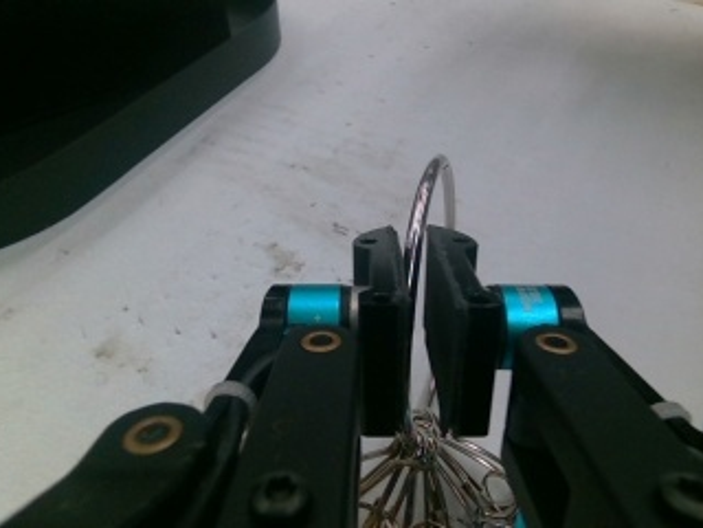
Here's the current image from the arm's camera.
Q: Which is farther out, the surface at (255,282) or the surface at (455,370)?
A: The surface at (255,282) lies farther out.
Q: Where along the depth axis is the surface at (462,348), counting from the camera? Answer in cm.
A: The surface at (462,348) sits about 8.2 centimetres away.
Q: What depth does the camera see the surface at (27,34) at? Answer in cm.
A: Approximately 24.5 centimetres.
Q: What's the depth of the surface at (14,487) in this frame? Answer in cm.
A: About 15.2 centimetres.
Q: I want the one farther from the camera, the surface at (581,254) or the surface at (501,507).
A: Probably the surface at (581,254).
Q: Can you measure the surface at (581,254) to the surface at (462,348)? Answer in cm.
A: Roughly 15.6 centimetres.
